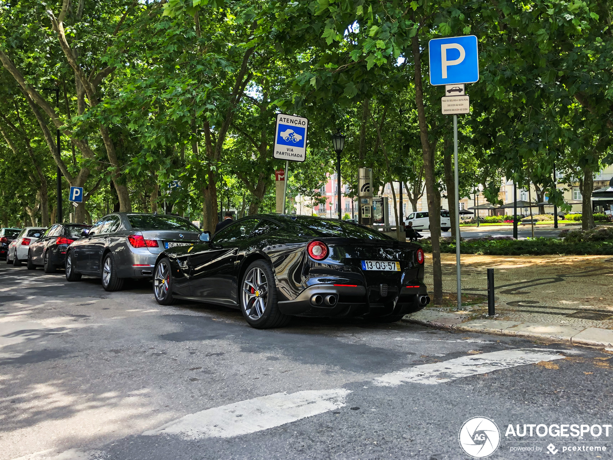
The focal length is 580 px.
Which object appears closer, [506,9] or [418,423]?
[418,423]

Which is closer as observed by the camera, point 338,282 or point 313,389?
point 313,389

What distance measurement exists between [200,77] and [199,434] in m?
11.6

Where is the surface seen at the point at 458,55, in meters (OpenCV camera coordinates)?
(2.15, -2.46, 8.26)

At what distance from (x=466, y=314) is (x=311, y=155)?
24.7 meters

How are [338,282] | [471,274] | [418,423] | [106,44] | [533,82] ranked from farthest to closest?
[106,44], [471,274], [533,82], [338,282], [418,423]

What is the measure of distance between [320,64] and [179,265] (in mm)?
3829

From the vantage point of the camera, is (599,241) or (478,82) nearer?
(478,82)

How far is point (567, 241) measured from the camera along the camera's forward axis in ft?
74.0

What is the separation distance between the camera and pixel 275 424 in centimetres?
365

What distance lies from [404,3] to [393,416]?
6525mm

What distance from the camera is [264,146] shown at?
26.5 metres

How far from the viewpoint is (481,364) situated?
5.09m

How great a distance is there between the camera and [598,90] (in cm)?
955

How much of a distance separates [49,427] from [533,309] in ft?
22.3

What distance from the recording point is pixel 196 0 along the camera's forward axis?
7.62 metres

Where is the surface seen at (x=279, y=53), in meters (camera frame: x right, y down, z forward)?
(-0.50, -3.22, 10.66)

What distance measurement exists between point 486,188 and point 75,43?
15780 millimetres

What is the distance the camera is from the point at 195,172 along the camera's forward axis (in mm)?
15820

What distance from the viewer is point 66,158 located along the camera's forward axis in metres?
39.1

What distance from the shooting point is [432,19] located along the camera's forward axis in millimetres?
9656

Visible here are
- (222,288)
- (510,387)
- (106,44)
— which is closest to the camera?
(510,387)

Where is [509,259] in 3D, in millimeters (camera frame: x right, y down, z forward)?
(6766, 972, 19406)
